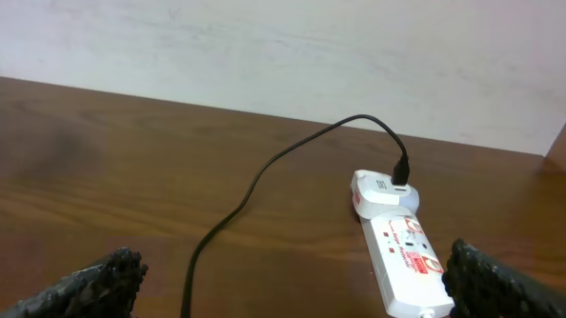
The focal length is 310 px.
**Relative to the camera, is the spot at 334,239 nearer than the socket near 402,264? Write 1 for yes and 0 for no.**
0

**Depth comparison between the spot at 287,315 and the spot at 478,96: which is farther?**
spot at 478,96

**Which has the larger distance to the camera, the spot at 477,60 or the spot at 394,208?**
spot at 477,60

**What margin of depth does the spot at 320,160 have over the spot at 442,215? Answer in meters. Roughly is fine. Leave out the unit.**
0.08

